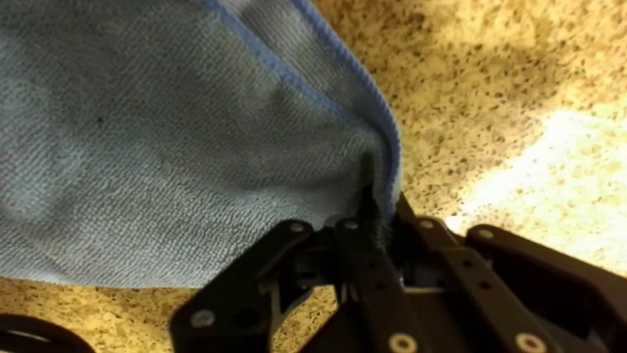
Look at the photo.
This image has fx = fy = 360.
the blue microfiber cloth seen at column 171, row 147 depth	5.9 inches
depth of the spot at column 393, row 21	5.4 inches
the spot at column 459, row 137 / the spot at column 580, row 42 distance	2.2 inches
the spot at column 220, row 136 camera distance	5.9 inches
